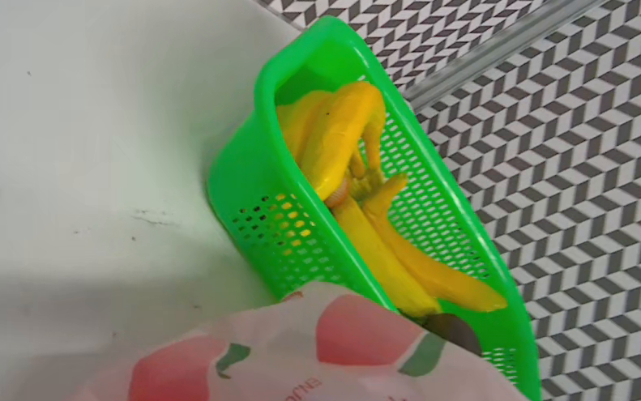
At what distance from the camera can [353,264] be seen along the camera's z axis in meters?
0.354

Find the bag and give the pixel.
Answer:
(339, 399)

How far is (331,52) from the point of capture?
51.7 cm

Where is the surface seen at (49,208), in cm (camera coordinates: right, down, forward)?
(-15.6, 0.6, 29.4)

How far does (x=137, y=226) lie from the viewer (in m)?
0.345

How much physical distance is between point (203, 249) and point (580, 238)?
61.4cm

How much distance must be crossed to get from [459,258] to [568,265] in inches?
11.81

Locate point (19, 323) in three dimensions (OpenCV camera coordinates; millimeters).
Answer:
(-149, 58, 255)

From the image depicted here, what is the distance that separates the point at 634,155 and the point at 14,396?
799 mm

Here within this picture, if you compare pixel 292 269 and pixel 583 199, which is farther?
pixel 583 199

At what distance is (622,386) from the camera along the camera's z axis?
30.58 inches

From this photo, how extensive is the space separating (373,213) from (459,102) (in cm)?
46.1

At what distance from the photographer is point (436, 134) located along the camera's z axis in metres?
0.951

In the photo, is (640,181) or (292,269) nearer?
(292,269)

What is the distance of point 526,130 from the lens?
2.872 ft

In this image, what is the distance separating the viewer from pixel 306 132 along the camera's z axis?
41.1 cm

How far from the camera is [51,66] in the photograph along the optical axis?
33.8cm
